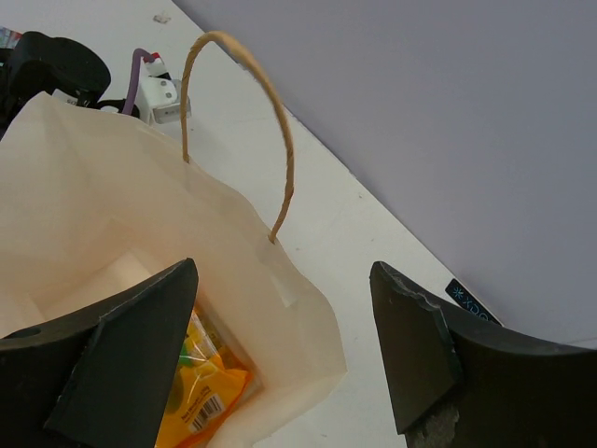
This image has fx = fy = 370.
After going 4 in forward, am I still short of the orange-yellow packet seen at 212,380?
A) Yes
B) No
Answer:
B
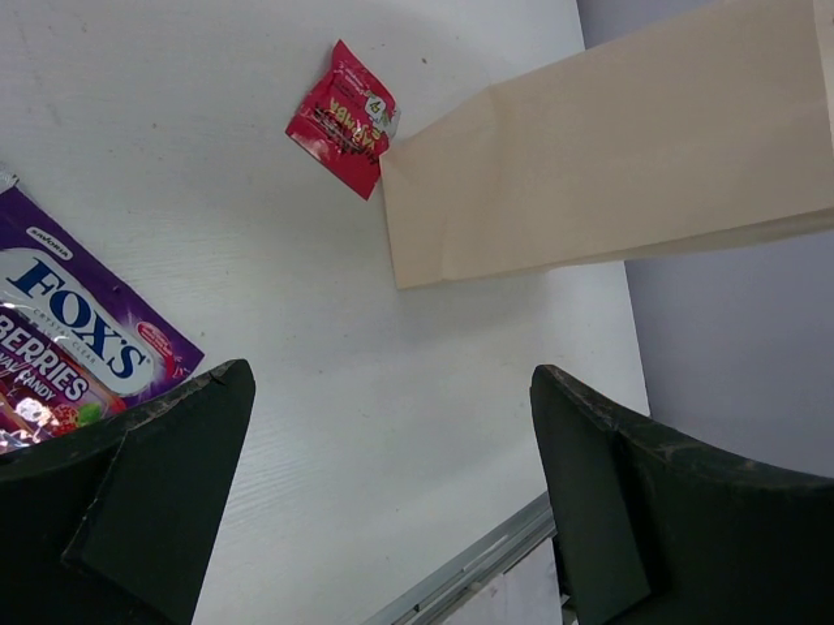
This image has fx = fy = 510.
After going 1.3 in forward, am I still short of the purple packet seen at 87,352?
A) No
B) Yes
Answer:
B
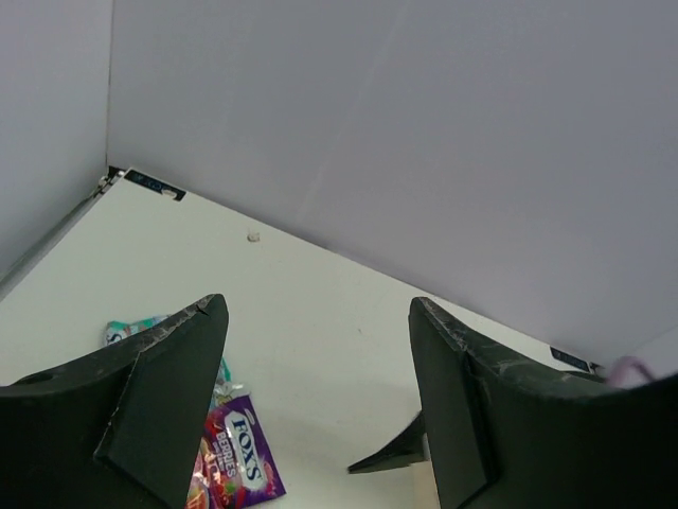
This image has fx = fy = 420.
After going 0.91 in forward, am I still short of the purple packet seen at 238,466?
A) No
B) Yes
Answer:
B
